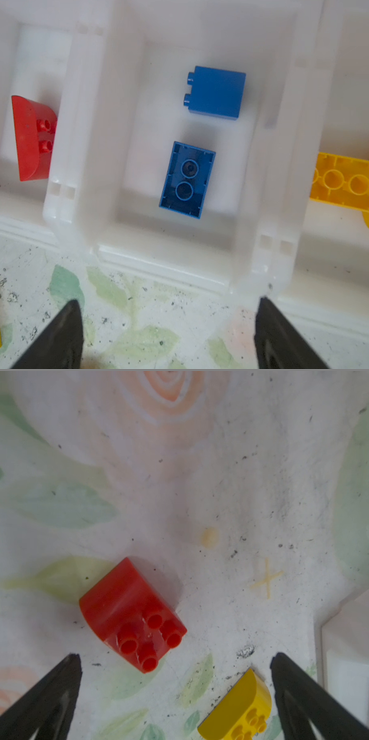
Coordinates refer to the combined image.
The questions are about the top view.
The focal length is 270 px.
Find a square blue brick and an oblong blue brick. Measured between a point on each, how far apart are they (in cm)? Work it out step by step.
Square blue brick: at (216, 92), depth ≈ 20.2 cm
Oblong blue brick: at (187, 180), depth ≈ 20.4 cm
Offset across the image ≈ 6.5 cm
Depth offset = 20.4 − 20.2 = 0.2 cm
Total distance = √(offset across the image² + depth offset²) = √(6.5² + 0.2²) = 6.5 cm
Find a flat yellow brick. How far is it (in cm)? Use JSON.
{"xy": [345, 182], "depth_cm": 18.3}
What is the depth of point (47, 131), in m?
0.219
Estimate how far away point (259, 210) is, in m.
0.144
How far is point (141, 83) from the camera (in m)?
0.227
